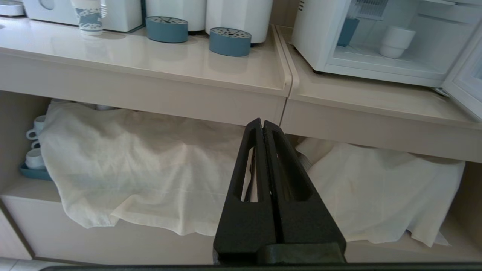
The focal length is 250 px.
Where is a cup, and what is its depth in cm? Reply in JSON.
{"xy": [32, 134], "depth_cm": 86.3}
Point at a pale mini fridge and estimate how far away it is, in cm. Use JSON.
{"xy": [439, 63], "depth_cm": 66.0}
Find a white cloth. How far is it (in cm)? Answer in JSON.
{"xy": [139, 165], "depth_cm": 79.0}
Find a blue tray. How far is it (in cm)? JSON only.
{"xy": [39, 174], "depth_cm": 84.0}
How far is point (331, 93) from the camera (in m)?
0.56
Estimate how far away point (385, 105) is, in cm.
54.6
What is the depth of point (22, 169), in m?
0.83
